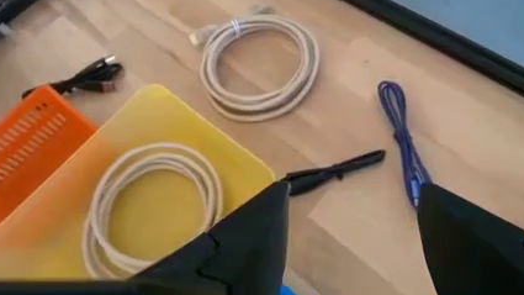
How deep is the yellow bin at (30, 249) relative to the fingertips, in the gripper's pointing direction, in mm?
234mm
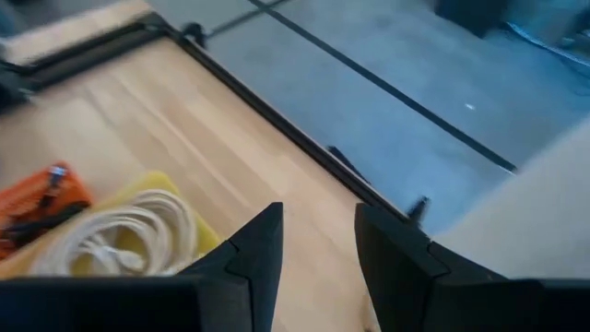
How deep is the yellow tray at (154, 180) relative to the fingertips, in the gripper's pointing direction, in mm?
329mm
